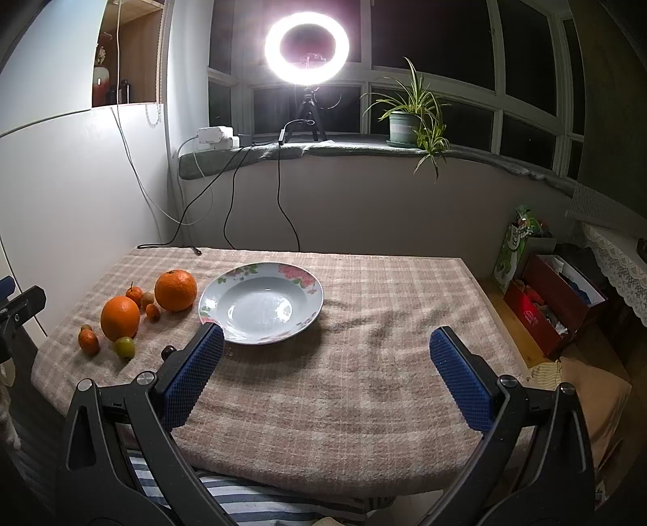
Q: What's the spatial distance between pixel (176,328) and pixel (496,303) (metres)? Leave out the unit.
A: 0.932
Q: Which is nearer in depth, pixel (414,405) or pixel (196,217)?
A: pixel (414,405)
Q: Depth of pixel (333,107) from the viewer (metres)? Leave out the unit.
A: 1.276
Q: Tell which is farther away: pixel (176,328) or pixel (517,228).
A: pixel (517,228)
